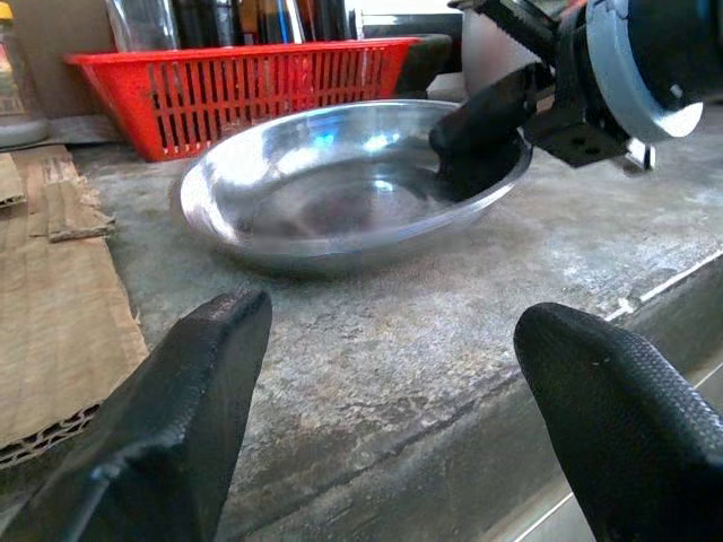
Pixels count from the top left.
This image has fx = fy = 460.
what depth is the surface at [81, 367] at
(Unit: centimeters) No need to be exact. about 13 cm
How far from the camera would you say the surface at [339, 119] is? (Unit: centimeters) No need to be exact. about 28 cm
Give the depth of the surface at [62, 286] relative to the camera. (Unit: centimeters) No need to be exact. about 17 cm
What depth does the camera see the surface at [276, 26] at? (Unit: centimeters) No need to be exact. about 42 cm
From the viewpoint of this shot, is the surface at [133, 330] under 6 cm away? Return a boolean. false
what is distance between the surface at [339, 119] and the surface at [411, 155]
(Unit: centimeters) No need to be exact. about 5 cm
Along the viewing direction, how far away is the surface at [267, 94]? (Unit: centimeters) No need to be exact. about 41 cm
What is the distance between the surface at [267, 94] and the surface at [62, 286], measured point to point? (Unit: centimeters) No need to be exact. about 28 cm
